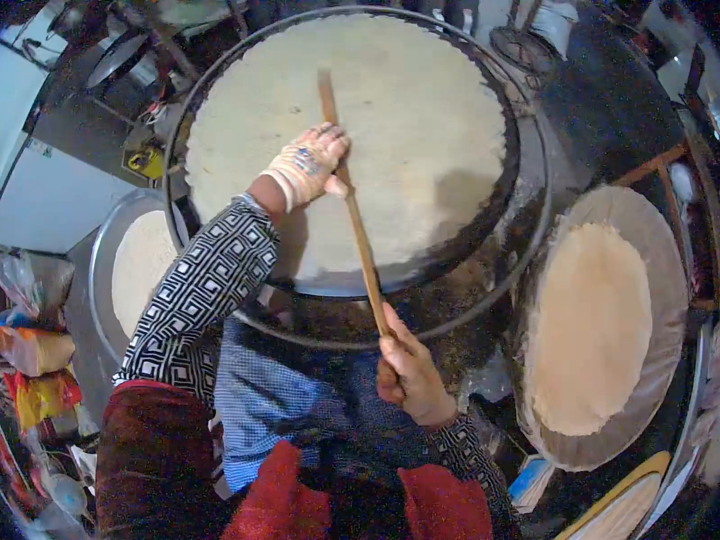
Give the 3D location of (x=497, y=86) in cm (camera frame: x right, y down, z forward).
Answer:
(27.4, -36.0, 40.5)

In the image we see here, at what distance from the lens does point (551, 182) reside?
1.386 feet

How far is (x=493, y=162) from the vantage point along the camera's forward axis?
400mm

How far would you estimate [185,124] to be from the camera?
0.468m

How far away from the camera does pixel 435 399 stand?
0.318 meters

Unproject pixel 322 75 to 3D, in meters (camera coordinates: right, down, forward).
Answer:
(-0.069, -0.377, 0.436)

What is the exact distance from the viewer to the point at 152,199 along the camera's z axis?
0.699 m

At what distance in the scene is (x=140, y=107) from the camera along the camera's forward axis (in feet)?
2.502

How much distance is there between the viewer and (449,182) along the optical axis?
0.404 m

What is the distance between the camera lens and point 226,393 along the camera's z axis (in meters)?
0.423

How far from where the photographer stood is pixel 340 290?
0.403 meters

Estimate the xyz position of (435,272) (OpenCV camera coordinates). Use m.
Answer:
(0.112, 0.003, 0.400)

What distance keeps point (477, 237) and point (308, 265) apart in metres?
0.262

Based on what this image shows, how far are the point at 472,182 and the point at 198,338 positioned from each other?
42.9 centimetres
